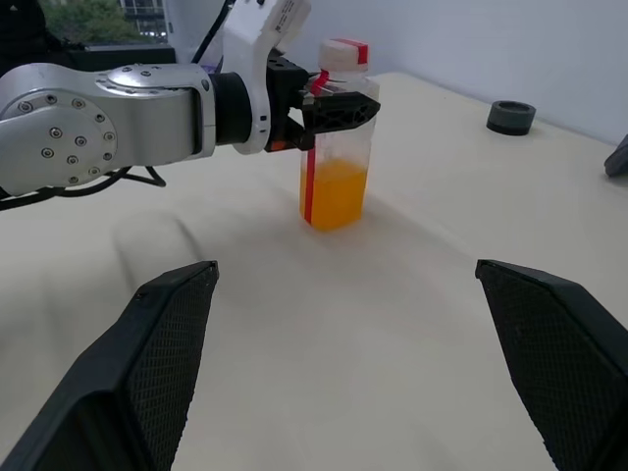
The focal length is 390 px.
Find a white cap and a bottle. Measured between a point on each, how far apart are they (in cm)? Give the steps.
White cap: pixel (340, 54), depth ~ 29.0 cm
Bottle: pixel (335, 169), depth ~ 33.5 cm
Offset across the image ~ 7.9 cm
Depth offset = 33.5 - 29.0 = 4.5 cm
Straight-line distance = sqrt(offset across the image**2 + depth offset**2) = sqrt(7.9**2 + 4.5**2) = 9.1 cm
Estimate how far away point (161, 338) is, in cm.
6.7
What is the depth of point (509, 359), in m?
0.087
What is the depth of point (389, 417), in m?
0.215
